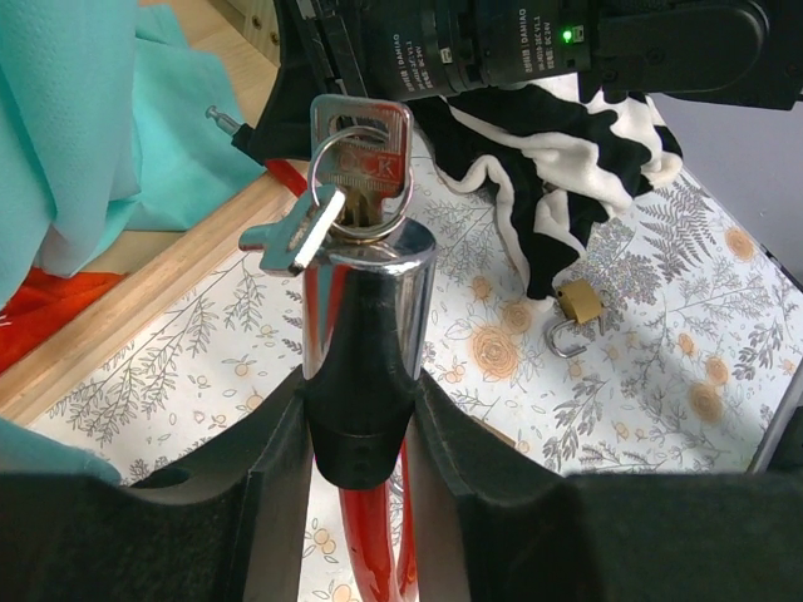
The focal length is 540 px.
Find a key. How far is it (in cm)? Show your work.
Position in the image: (287, 238)
Edge pixels: (261, 259), (344, 206)
Size in pixels = sqrt((344 - 261)^2 + (259 - 206)^2) = 98 px
Actual size ≈ 1.8 cm
Distance = focal length * actual size / size in pixels = 540 * 1.8 / 98 = 9.9 cm
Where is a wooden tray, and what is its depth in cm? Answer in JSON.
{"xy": [166, 260], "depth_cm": 32.2}
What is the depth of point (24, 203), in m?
0.143
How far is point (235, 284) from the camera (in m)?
0.386
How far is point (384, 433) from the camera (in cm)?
11.1
